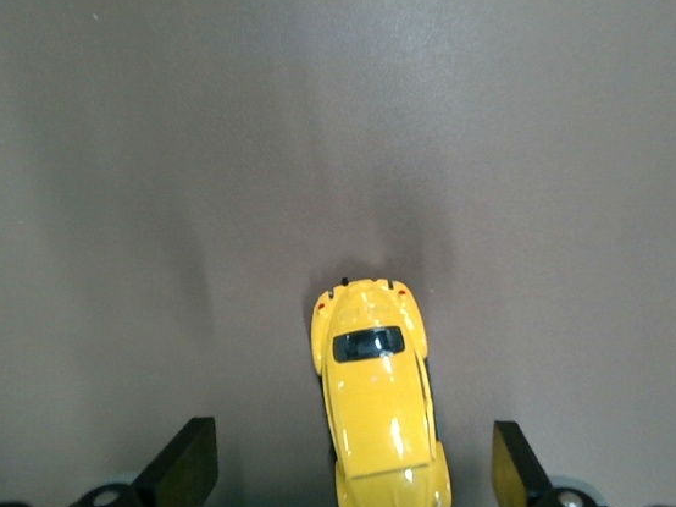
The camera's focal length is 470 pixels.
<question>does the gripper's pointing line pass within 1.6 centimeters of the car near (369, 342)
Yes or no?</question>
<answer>no</answer>
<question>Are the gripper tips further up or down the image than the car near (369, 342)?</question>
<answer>down</answer>
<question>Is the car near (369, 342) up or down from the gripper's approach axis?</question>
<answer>up</answer>
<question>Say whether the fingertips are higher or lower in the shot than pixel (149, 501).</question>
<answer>higher</answer>
